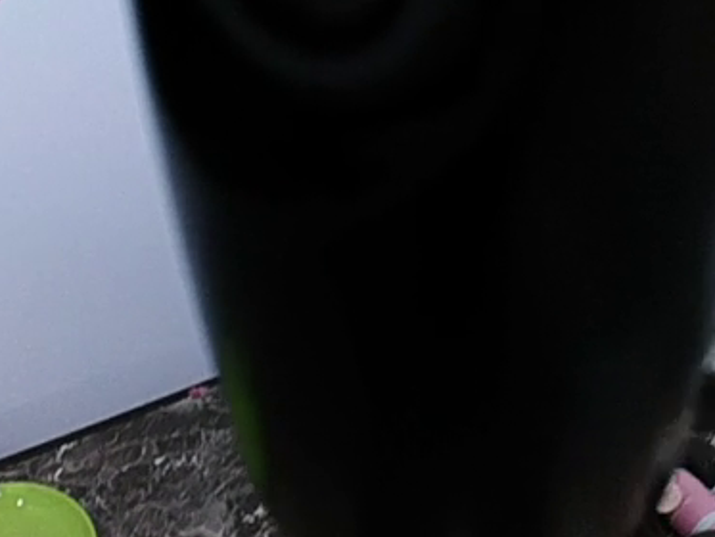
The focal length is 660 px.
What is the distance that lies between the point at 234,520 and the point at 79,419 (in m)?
0.21

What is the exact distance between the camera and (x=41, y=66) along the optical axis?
466mm

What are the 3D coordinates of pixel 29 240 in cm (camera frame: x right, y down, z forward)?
(-27.9, -2.2, 51.3)

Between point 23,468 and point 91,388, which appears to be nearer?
point 23,468

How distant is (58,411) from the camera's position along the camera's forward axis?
1.914 ft

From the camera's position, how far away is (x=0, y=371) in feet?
1.74

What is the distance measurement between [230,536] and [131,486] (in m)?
0.10

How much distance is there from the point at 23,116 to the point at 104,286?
175mm

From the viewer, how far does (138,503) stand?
507mm

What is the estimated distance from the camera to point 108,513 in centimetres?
49.4

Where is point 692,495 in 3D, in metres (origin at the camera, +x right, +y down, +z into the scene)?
(0.270, 0.189, 0.466)

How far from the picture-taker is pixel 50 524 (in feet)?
1.51

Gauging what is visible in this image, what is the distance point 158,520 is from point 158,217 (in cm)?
27.0

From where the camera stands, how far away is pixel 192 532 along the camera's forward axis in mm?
487

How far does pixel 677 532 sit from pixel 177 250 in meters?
0.52

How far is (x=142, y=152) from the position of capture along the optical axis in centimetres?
56.1

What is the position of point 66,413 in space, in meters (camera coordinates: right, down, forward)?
(-0.285, 0.140, 0.589)

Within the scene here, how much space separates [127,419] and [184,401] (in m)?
0.06

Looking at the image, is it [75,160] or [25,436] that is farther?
[25,436]

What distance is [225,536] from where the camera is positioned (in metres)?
0.49
